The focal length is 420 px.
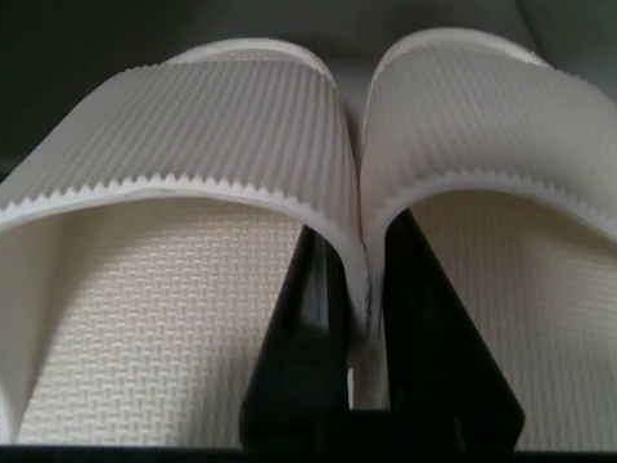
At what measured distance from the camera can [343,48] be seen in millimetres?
248

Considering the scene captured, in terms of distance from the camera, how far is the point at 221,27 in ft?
0.78

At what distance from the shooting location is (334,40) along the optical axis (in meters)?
0.25

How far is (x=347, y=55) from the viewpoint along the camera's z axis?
0.25m
